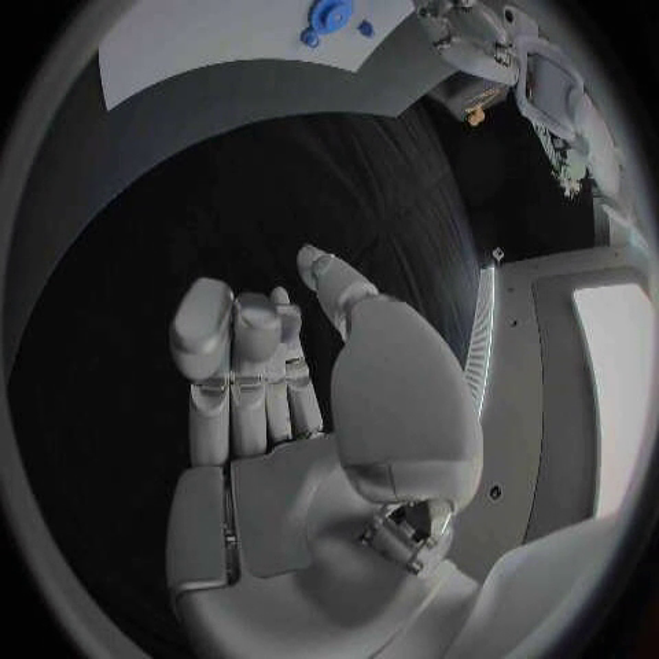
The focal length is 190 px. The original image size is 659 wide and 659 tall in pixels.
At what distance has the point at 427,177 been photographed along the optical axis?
125.6 cm

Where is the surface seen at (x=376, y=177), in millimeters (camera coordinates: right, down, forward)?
(289, -669, 870)

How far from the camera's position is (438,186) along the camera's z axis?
4.547 feet

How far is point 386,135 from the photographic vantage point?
3.130ft

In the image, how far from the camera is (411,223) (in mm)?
1036

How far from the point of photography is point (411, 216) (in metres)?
1.046

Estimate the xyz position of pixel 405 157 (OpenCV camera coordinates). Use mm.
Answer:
(604, -1024, 1073)

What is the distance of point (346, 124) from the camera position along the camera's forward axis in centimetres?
76.1

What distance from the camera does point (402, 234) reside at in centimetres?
97.4

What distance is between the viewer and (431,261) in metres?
1.169

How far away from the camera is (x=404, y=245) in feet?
3.201

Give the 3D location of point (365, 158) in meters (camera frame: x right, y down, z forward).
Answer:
(0.224, -0.738, 0.826)
